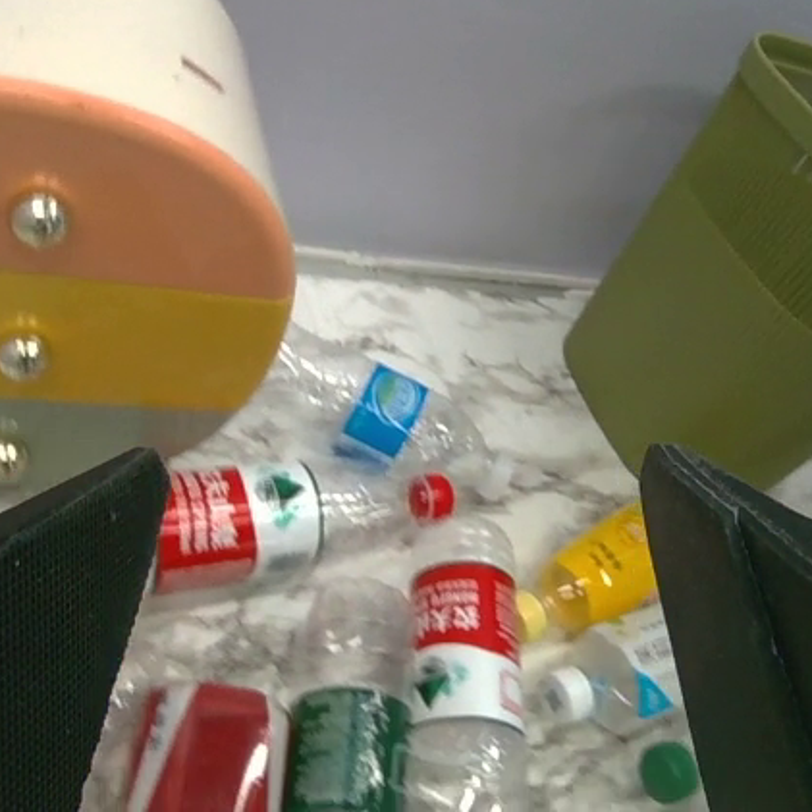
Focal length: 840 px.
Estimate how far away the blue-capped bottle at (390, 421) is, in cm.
54.9
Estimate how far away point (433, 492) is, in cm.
52.3
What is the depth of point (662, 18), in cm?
64.0
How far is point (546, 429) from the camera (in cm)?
67.9
